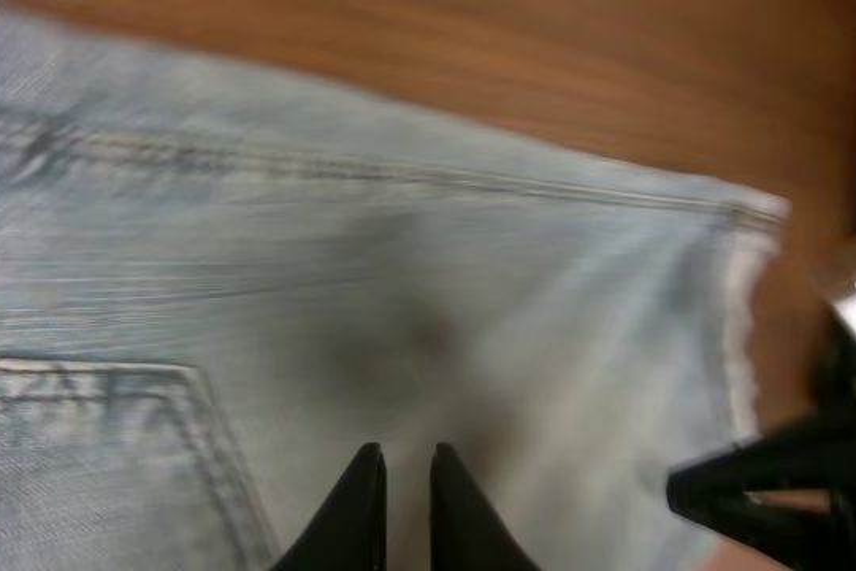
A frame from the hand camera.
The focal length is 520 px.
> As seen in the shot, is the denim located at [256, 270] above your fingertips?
Yes
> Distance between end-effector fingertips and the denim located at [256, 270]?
Approx. 9.6 cm
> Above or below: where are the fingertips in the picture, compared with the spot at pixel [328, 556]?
Above
